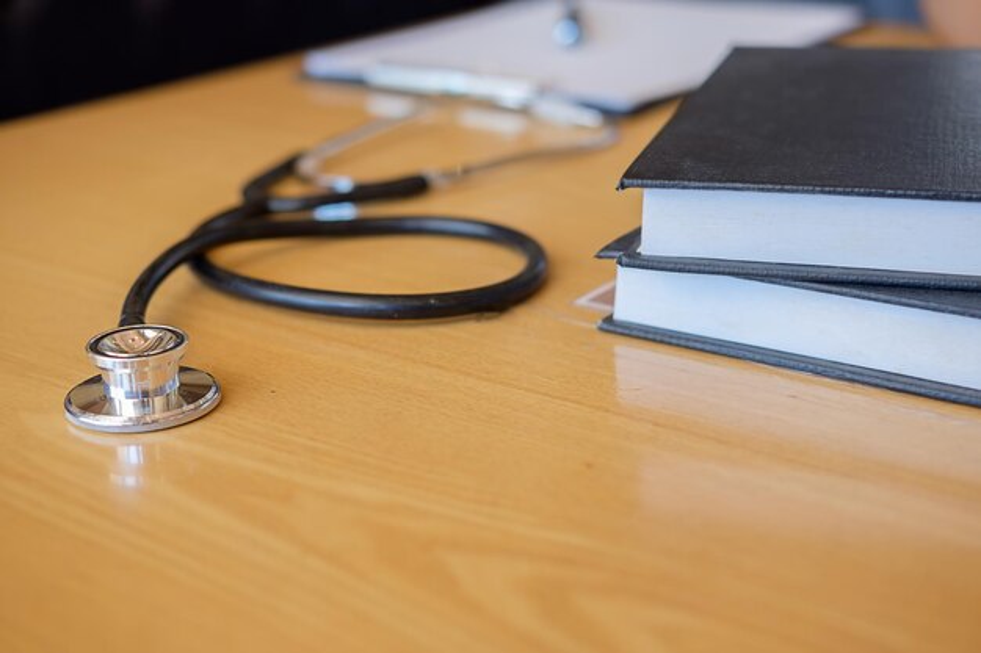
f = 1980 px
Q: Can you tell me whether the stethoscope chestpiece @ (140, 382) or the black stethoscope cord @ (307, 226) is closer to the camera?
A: The stethoscope chestpiece.
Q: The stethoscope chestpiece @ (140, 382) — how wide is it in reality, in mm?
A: 44 mm.
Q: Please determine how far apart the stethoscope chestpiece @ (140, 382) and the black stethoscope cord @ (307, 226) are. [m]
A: 0.161 m.
